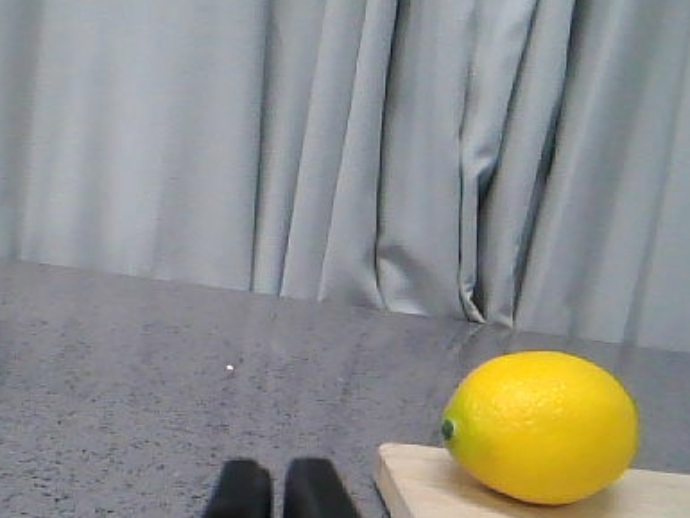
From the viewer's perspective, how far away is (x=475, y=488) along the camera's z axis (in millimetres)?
403

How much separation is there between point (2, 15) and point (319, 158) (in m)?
0.276

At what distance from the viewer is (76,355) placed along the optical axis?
535 mm

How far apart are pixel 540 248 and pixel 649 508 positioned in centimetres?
38.3

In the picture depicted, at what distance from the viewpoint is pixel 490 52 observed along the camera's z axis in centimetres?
72.2

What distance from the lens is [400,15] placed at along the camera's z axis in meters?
0.730

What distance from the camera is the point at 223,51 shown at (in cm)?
70.8

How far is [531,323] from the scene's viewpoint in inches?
31.34

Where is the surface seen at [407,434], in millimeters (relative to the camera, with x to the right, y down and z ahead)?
(36, 100, 507)

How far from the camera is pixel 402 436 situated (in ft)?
1.648

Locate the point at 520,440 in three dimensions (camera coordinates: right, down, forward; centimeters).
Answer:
(7.2, 7.5, 37.0)

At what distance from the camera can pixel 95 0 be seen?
71.9 centimetres

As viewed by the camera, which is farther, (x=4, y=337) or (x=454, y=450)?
(x=4, y=337)

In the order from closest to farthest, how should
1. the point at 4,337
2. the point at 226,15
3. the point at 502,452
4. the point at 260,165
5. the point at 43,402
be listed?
the point at 502,452
the point at 43,402
the point at 4,337
the point at 226,15
the point at 260,165

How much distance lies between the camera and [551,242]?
77.8cm

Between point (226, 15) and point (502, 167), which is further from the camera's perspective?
point (502, 167)

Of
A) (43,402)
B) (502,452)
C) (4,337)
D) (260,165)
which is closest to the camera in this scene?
(502,452)

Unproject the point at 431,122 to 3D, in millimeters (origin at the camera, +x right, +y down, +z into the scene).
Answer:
(70, -111, 732)

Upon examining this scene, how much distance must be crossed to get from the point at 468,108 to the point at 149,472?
442 mm

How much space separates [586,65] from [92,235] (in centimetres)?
43.7

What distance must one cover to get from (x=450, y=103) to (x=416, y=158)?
53 millimetres

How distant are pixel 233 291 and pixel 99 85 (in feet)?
0.676

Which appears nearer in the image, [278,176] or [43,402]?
[43,402]
